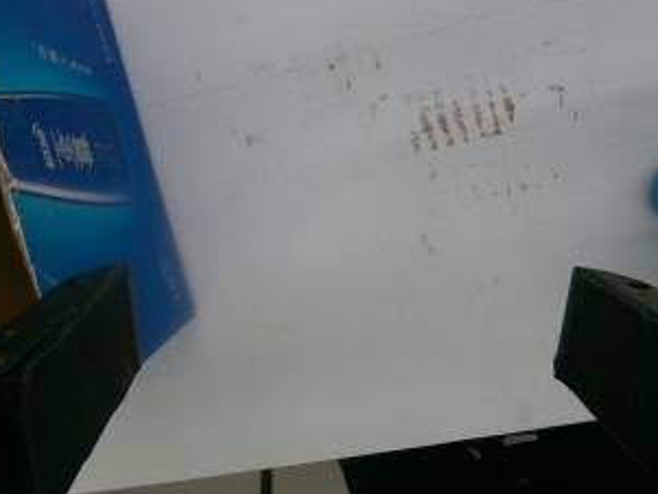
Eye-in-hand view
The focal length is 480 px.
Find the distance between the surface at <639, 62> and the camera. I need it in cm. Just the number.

32.7

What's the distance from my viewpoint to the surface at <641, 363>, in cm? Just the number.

7.4

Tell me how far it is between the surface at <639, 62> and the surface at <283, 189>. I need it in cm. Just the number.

25.3

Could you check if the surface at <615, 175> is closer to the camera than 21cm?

no

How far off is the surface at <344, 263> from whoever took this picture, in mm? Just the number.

355

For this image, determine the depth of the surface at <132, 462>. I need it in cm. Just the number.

38.9

